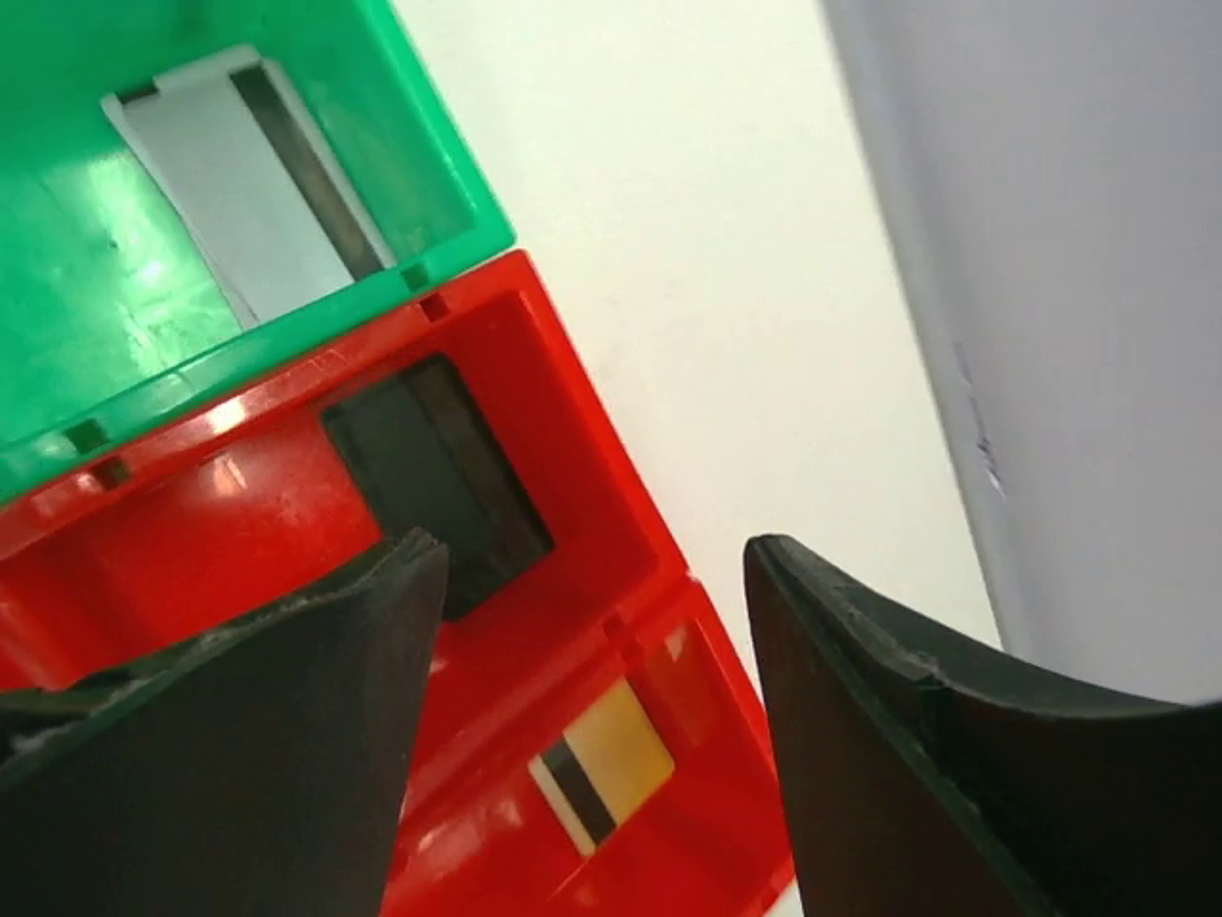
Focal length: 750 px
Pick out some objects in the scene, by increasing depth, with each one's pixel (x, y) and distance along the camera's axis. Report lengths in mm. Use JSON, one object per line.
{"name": "green plastic bin", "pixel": [115, 325], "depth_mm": 233}
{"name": "red plastic bin", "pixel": [247, 499], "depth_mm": 250}
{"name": "yellow rectangular block", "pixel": [608, 763], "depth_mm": 311}

